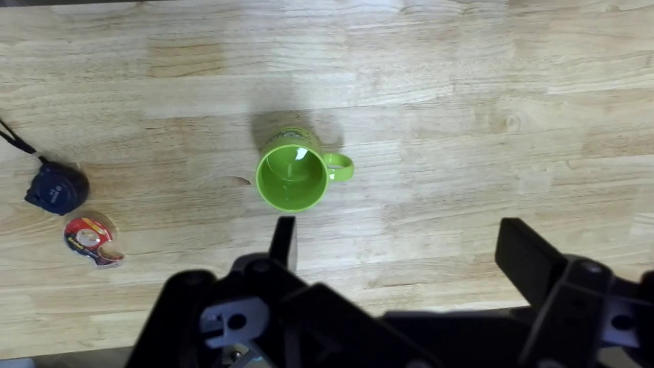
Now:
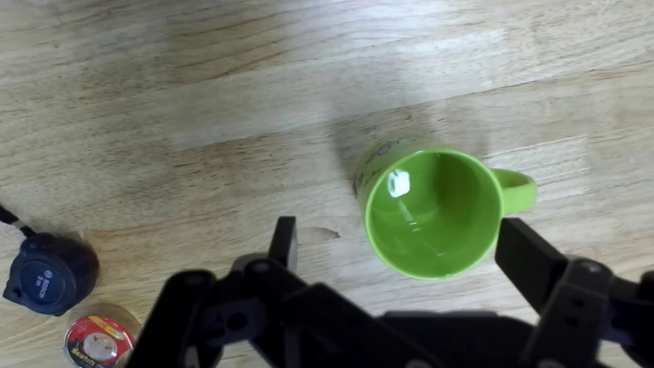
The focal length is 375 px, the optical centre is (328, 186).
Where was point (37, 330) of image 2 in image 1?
[41, 224]
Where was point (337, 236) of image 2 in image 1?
[248, 183]
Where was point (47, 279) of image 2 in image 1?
[57, 191]
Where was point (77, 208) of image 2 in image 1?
[76, 148]
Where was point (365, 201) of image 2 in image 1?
[257, 167]
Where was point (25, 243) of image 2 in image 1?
[42, 167]
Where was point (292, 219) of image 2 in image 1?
on the gripper
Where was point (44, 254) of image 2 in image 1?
[55, 176]
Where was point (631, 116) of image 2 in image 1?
[426, 132]
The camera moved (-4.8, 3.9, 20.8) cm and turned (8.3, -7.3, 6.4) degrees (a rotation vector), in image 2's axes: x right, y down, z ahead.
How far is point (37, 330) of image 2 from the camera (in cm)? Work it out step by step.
Match in image 1: (41, 224)
Lens distortion: small
Corrected for the turn = (41, 224) rotated by (-8.3, 7.3, -6.4) degrees = (112, 302)
Disparity in x = 112 - 37 = 75 px
Pixels from centre = 112 - 328 = -216 px
Depth = (focal length · move right - pixels from centre · move ahead) / disparity = (375 · (-4.8) - (-216) · 20.8) / 75 = (-1800 - (-4492.8)) / 75 = 2692.8 / 75 = 35.9 cm
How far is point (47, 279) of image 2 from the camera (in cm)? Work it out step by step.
Match in image 1: (57, 191)
Lens distortion: small
Corrected for the turn = (57, 191) rotated by (-8.3, 7.3, -6.4) degrees = (125, 269)
Disparity in x = 125 - 47 = 78 px
Pixels from centre = 125 - 328 = -203 px
Depth = (focal length · move right - pixels from centre · move ahead) / disparity = (375 · (-4.8) - (-203) · 20.8) / 78 = (-1800 - (-4222.4)) / 78 = 2422.4 / 78 = 31.1 cm
